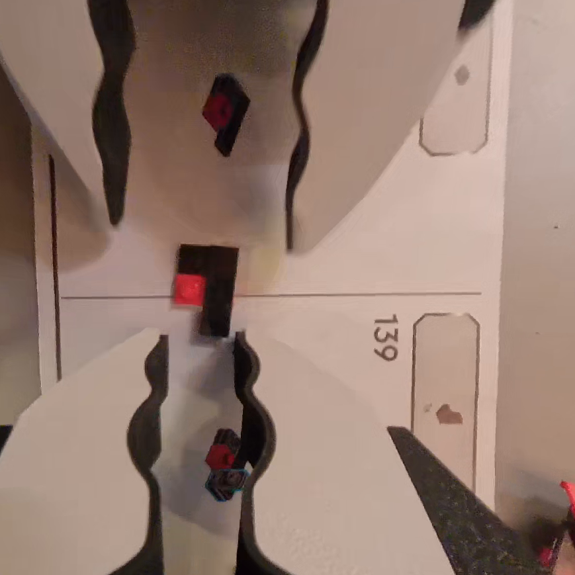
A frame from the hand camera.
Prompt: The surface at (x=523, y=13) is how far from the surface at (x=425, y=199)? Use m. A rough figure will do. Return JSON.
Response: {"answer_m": 0.05}

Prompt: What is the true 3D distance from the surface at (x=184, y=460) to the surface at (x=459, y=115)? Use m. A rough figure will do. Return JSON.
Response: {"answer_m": 0.12}

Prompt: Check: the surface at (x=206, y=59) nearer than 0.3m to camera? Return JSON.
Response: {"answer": true}

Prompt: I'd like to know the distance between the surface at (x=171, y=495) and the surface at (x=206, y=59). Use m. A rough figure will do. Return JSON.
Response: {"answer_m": 0.12}

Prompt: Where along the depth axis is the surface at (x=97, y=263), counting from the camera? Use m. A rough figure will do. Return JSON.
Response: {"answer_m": 0.15}

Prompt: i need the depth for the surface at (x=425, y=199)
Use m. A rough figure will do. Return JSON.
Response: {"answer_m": 0.15}

